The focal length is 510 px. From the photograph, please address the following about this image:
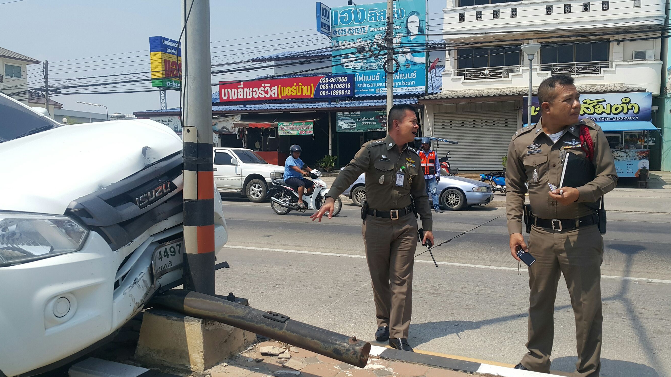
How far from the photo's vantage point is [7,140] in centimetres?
399

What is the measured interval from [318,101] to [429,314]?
843 inches

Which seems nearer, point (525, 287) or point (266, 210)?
point (525, 287)

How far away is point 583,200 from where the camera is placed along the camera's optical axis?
10.2 feet

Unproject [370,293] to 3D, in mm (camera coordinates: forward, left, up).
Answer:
(5785, -394, -1194)

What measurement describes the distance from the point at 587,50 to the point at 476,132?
609 centimetres

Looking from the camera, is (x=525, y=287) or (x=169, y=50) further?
(x=169, y=50)

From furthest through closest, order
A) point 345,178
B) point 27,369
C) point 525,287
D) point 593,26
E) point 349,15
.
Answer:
1. point 349,15
2. point 593,26
3. point 525,287
4. point 345,178
5. point 27,369

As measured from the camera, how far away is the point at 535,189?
336 centimetres

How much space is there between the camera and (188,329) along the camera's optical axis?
3386mm

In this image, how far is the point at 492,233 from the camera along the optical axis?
9.80m

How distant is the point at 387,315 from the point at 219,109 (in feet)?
78.0

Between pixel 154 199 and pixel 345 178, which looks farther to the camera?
pixel 345 178

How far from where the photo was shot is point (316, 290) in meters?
5.95

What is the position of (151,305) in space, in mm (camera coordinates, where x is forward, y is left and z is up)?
(3575, 1289, -822)

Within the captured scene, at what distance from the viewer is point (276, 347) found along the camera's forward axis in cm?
373

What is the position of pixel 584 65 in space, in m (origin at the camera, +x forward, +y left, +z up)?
(23.11, -11.21, 5.55)

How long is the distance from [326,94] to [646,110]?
13.7m

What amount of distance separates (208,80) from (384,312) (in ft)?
7.72

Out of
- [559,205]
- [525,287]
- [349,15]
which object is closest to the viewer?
[559,205]

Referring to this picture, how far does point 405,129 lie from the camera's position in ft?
13.6

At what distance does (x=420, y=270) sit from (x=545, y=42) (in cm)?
1843

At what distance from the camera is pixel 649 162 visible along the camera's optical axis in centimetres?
2279
